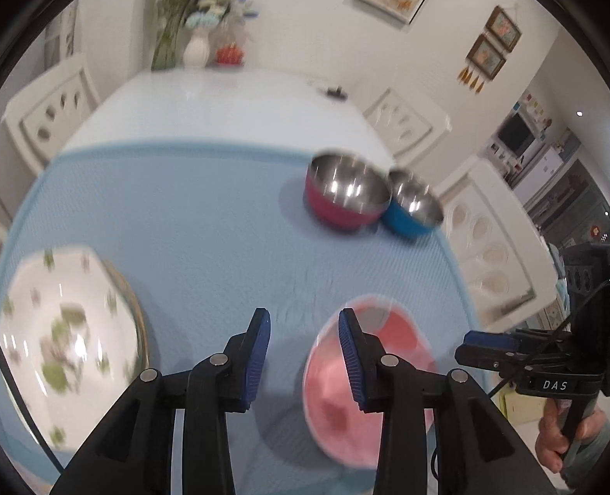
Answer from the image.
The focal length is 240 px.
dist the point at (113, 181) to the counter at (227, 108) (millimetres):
305
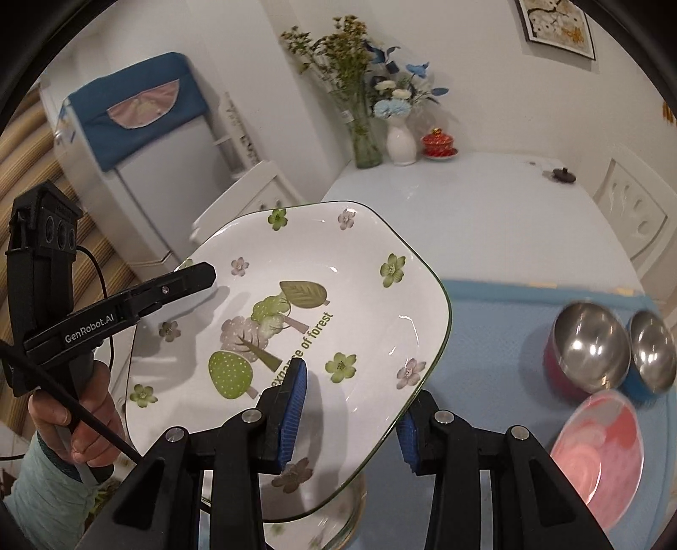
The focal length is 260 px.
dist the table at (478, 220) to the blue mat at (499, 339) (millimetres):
271
